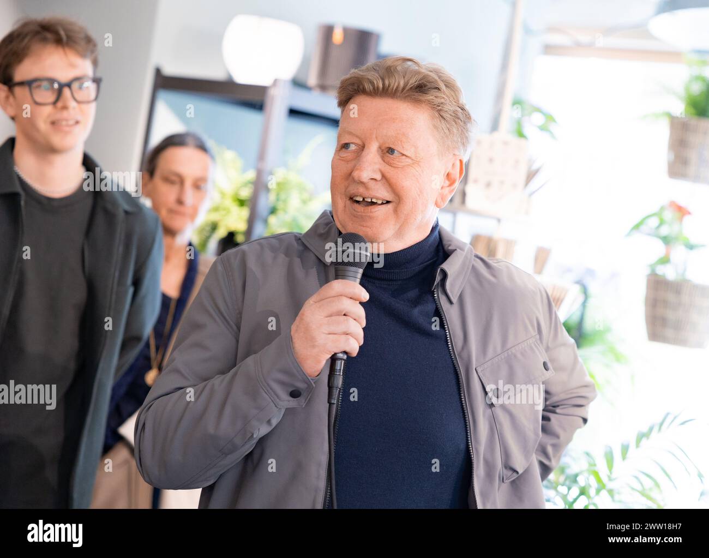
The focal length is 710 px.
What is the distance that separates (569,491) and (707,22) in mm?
1829

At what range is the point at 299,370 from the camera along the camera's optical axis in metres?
1.09

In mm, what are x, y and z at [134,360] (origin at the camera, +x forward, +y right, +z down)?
(2432, -749, 276)

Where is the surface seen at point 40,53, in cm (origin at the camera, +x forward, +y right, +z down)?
(205, -90, -65)

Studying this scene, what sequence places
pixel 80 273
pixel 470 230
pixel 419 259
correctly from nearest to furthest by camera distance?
1. pixel 419 259
2. pixel 80 273
3. pixel 470 230

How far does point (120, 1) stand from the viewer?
3.36 meters

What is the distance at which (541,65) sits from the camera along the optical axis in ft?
12.9

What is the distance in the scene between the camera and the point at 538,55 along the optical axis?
3.92 m

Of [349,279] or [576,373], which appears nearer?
[349,279]

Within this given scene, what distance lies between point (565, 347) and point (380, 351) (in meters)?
0.47

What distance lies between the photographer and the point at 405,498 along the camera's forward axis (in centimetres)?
120

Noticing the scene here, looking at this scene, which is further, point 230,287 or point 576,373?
point 576,373

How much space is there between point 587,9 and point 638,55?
0.56 metres

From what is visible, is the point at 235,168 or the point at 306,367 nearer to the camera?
the point at 306,367

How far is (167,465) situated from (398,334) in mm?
445

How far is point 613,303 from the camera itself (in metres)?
3.20

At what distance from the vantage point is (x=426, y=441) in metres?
1.21

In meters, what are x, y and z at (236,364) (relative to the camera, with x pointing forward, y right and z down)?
(1.23, -0.20, 0.15)

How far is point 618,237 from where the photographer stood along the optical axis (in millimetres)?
3365

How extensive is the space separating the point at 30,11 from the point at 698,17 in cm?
271

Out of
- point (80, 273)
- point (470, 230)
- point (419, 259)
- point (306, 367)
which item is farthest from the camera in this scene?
point (470, 230)

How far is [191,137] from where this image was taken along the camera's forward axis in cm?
288

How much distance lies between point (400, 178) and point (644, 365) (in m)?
2.08
